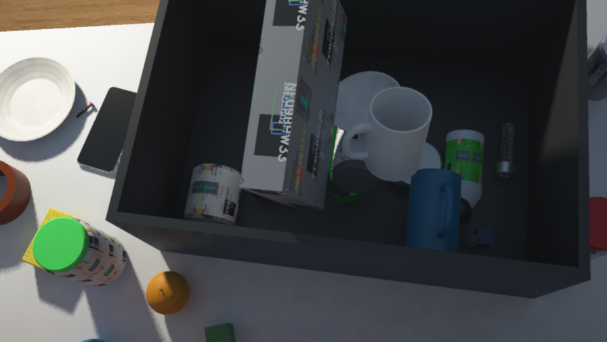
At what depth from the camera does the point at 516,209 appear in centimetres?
91.2

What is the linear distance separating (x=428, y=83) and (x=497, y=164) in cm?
18.9

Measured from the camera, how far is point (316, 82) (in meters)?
0.727

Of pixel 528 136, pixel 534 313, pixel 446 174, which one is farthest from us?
pixel 528 136

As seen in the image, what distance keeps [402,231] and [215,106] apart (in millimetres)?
393

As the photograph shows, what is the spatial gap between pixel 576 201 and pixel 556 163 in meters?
0.104

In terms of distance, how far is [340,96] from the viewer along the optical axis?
874 mm

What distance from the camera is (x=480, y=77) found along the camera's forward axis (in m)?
0.990

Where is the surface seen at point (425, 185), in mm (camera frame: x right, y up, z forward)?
(171, -20, 795)

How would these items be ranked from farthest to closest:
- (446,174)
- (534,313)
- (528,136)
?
(528,136), (534,313), (446,174)

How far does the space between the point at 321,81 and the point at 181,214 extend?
0.362 m

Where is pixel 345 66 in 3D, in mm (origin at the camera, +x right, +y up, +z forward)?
(75, 187, 1017)

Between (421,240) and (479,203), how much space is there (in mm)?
199

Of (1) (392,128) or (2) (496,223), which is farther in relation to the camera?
(2) (496,223)

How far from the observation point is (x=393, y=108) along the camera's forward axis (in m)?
0.774

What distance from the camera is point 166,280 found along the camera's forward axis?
86.6 cm

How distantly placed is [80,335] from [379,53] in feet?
2.249

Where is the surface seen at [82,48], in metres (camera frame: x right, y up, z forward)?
(-0.419, 0.233, 1.078)

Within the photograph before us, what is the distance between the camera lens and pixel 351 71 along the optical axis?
101.3 centimetres

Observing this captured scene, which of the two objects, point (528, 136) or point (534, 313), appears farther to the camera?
point (528, 136)

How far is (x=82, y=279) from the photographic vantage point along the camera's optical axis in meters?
0.856

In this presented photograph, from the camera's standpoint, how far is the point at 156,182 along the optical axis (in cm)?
86.3

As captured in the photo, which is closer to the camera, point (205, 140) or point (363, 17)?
point (363, 17)
